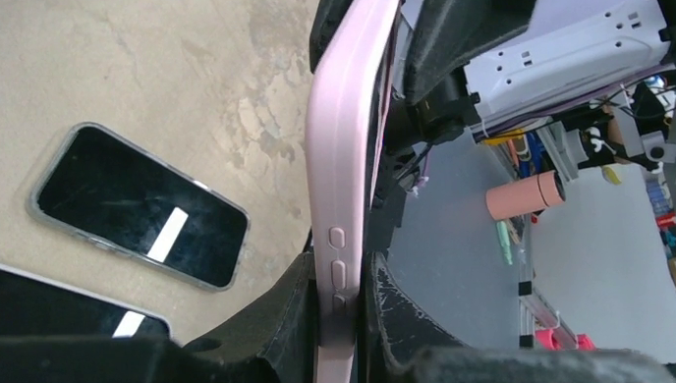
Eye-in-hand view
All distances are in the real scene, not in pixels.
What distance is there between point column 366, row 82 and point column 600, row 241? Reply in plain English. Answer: The estimated distance from point column 600, row 241 to point column 366, row 82 is 304.3 centimetres.
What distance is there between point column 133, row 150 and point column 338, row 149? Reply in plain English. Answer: The estimated distance from point column 338, row 149 to point column 133, row 150 is 27.6 centimetres.
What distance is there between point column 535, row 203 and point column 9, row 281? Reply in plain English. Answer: The estimated distance from point column 9, row 281 to point column 535, row 203 is 75.5 centimetres.
